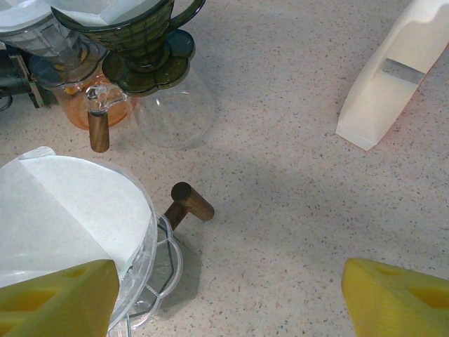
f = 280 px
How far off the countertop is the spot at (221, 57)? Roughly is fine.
0 millimetres
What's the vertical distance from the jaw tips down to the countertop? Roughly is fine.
214 millimetres
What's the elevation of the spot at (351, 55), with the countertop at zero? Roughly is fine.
0 millimetres
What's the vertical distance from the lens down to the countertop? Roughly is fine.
313 millimetres
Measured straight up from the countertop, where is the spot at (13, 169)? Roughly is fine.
186 millimetres
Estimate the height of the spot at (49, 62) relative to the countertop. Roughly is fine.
90 millimetres
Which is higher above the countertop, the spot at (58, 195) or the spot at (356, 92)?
the spot at (58, 195)
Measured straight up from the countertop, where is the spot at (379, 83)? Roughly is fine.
70 millimetres
